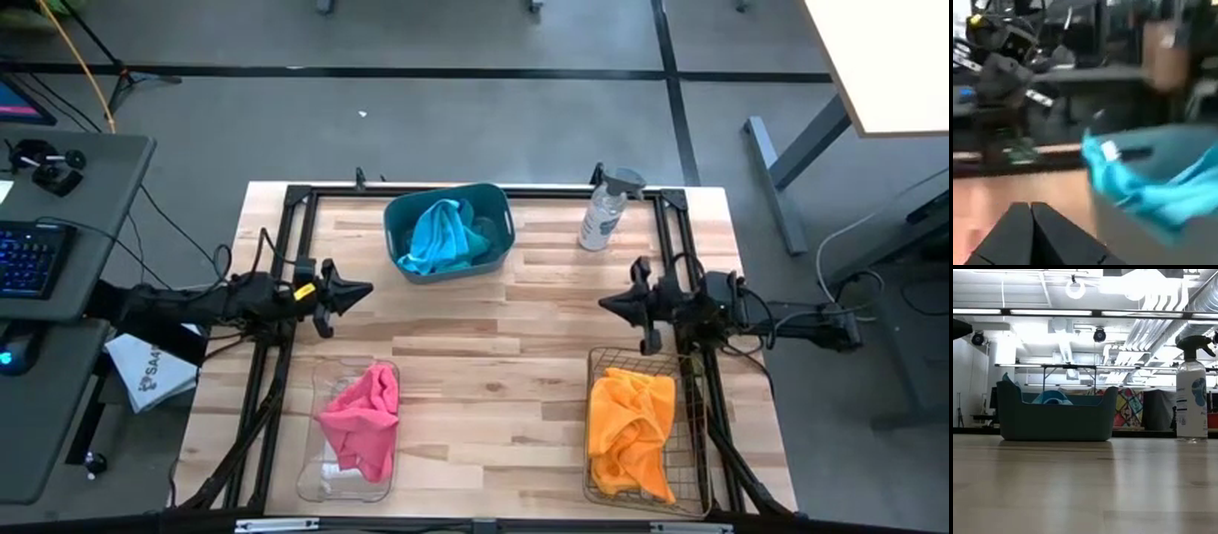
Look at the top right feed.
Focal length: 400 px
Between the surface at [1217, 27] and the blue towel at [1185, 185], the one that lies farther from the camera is the surface at [1217, 27].
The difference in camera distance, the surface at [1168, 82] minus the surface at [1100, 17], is 1100 mm.
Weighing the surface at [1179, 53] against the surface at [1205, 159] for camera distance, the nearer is the surface at [1205, 159].
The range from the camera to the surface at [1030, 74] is 605 mm.
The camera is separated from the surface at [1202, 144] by 557 mm.
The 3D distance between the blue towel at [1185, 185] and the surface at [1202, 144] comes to 113 mm.
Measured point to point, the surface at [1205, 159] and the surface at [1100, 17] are 1089 mm apart.
